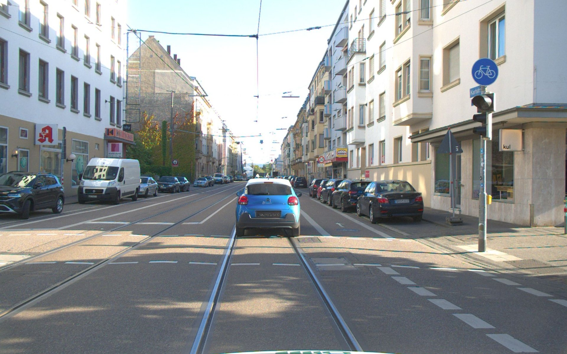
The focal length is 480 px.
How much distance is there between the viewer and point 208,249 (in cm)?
1007

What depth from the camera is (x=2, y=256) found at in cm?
913

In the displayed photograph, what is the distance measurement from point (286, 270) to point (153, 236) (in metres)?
5.53

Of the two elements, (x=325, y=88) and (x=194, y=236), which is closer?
(x=194, y=236)

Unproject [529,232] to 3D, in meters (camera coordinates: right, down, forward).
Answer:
(6.52, 1.50, 12.91)

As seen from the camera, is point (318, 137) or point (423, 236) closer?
point (423, 236)

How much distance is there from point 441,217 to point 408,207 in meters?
1.91

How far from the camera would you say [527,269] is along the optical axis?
8.58m

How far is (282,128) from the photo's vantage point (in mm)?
74510

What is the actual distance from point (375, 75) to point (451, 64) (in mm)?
13630

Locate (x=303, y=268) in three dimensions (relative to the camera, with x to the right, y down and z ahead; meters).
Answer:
(0.26, 1.53, 8.11)

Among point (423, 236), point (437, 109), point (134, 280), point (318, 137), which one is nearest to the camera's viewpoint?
point (134, 280)

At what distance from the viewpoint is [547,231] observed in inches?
507

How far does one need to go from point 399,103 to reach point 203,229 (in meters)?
14.5

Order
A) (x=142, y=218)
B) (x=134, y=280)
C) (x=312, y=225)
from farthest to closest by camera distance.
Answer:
(x=142, y=218)
(x=312, y=225)
(x=134, y=280)

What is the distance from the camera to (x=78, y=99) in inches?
1214

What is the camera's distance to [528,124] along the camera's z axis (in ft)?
46.9

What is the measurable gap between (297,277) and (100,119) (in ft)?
102

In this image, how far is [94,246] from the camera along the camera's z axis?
1038 centimetres

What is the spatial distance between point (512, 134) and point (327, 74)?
160 ft

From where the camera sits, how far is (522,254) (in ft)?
32.7

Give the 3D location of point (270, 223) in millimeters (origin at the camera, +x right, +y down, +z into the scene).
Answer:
(-435, 1139, 11569)

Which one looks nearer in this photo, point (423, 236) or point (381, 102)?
point (423, 236)
